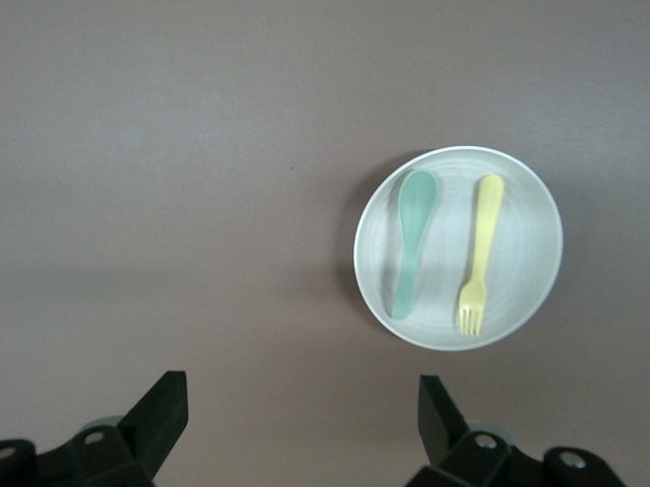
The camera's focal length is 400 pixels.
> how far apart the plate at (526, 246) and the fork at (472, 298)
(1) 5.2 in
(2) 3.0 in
(2) 3.0 in
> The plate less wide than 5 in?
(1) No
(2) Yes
(1) No
